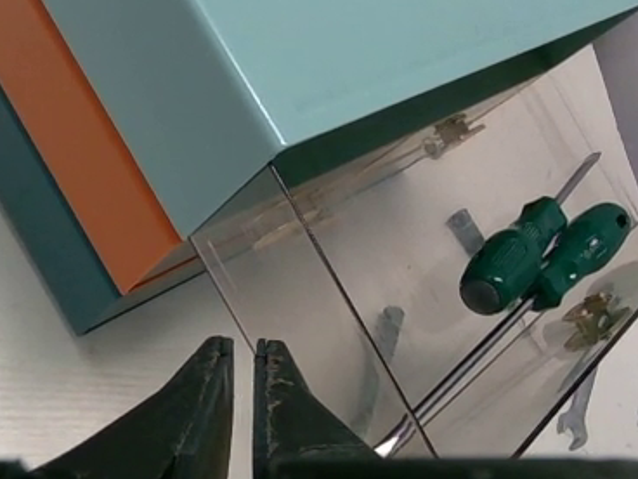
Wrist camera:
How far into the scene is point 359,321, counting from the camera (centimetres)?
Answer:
roughly 21.7 centimetres
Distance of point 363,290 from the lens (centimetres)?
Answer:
roughly 52.5 centimetres
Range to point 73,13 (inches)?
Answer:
roughly 10.2 inches
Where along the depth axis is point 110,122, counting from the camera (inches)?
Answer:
roughly 10.7 inches
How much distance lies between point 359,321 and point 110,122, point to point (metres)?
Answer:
roughly 0.134 metres
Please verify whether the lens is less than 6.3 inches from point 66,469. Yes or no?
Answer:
yes
